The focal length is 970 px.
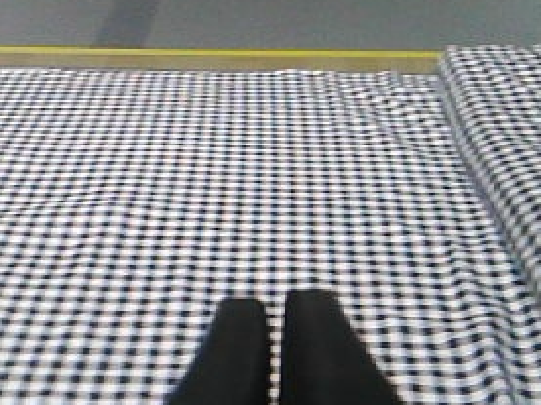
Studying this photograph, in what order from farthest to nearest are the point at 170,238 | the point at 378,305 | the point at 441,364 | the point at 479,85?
the point at 479,85 → the point at 170,238 → the point at 378,305 → the point at 441,364

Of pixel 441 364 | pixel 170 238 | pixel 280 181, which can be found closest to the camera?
pixel 441 364

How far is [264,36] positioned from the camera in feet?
10.795

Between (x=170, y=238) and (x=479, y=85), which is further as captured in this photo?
(x=479, y=85)

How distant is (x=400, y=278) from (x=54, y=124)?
22.65 inches

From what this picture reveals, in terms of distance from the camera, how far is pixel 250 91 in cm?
143.5

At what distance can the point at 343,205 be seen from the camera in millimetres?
1112

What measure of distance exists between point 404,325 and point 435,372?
0.071 metres

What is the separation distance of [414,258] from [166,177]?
0.330 metres

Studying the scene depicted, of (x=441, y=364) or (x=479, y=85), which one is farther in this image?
(x=479, y=85)

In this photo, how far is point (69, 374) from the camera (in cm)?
83.4

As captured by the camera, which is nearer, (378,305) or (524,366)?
(524,366)

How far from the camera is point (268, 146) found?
1260 mm

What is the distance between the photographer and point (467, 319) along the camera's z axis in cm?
90.9

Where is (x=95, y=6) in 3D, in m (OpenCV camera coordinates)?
(-0.667, -0.745, 3.670)

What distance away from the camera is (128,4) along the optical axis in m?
3.678

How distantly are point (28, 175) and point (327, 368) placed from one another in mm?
1114

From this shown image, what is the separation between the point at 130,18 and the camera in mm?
3523

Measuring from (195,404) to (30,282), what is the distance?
0.890 meters

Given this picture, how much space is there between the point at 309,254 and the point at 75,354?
273 millimetres

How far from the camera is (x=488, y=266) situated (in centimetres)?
99.4

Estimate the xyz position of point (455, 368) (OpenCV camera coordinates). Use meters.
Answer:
(0.157, 0.140, 0.844)

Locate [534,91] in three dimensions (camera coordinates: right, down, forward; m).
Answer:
(0.344, -0.145, 1.264)
